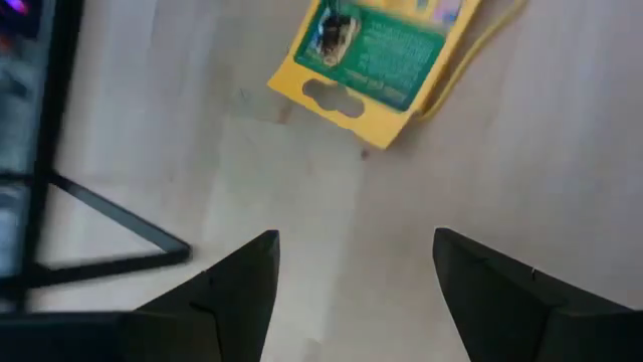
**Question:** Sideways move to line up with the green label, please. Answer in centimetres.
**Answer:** 1.3 to the right

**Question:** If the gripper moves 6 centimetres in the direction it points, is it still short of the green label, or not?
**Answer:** No

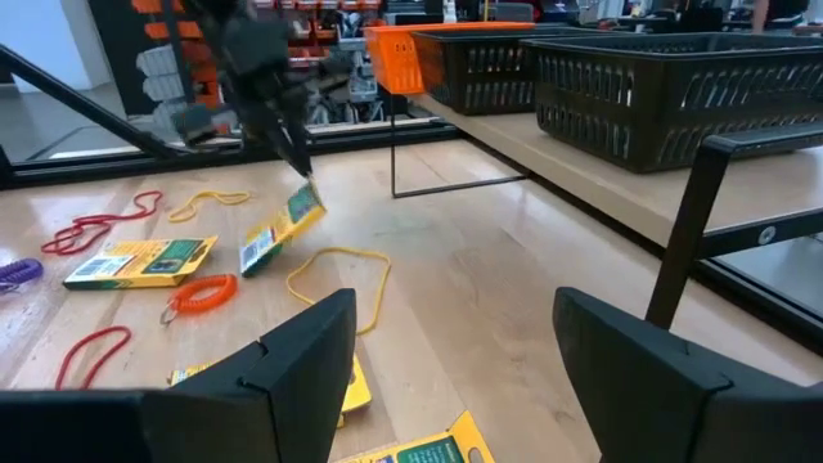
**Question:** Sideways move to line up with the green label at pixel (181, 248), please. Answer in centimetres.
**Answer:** 24.3 to the left

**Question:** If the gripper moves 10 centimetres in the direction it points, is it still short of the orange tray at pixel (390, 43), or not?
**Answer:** Yes

